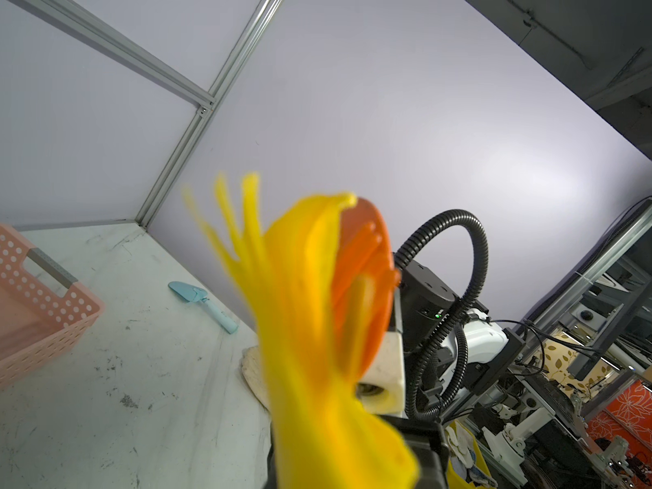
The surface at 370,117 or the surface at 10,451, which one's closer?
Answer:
the surface at 10,451
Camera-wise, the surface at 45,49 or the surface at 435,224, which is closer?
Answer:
the surface at 435,224
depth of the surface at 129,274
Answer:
25.0 in
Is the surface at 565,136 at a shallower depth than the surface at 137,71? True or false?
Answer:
false
